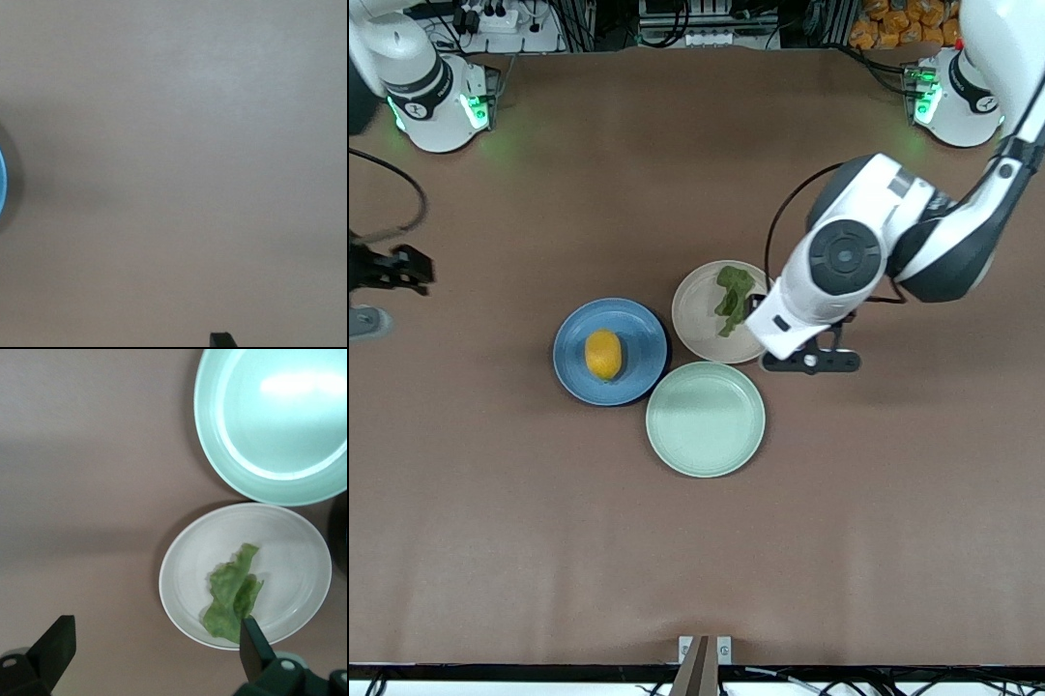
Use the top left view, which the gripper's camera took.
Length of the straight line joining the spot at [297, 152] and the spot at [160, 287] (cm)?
About 25.0 centimeters

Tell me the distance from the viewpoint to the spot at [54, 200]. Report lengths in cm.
About 49.1 centimeters

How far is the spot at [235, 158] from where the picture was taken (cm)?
About 51.5 centimeters

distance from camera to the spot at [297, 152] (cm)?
About 52.6 centimeters

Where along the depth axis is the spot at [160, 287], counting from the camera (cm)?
About 54.2 centimeters

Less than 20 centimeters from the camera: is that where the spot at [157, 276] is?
No

